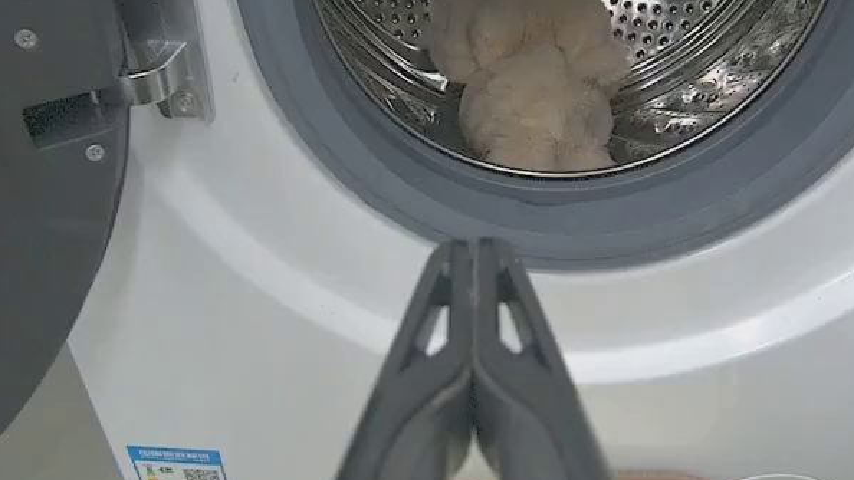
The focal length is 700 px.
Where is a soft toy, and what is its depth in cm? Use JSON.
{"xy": [519, 32], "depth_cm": 60.9}
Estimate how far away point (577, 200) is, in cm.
46.2
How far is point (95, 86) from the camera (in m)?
0.298
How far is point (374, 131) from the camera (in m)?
0.418
